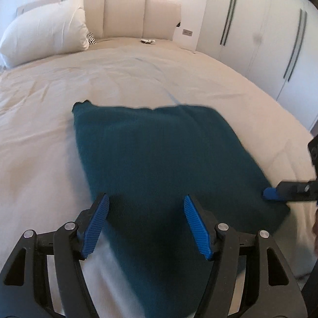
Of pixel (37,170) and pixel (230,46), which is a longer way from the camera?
Pixel (230,46).

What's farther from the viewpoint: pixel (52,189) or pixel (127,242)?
Pixel (52,189).

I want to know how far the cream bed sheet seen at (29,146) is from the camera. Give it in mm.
190 millimeters.

